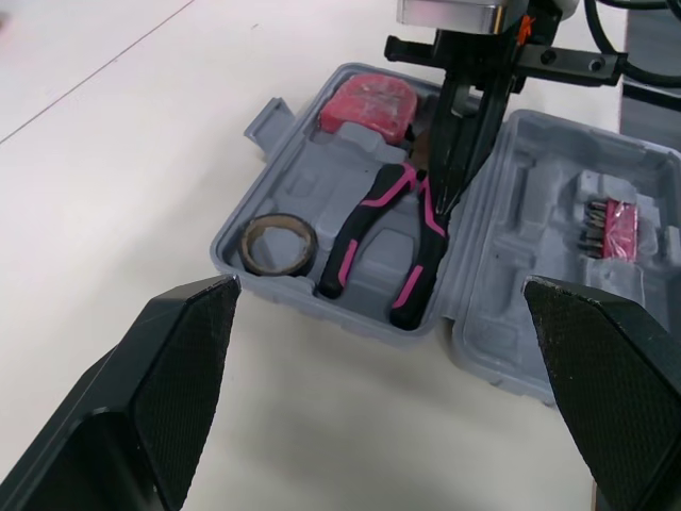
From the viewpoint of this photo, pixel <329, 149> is 10.9 in away.
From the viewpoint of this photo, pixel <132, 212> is 9.8 in away.
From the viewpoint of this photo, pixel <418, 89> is 12.1 in away.
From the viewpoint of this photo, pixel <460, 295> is 8.2 in away.
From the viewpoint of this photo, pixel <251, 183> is 10.4 in away.
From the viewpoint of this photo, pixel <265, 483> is 6.7 in away.
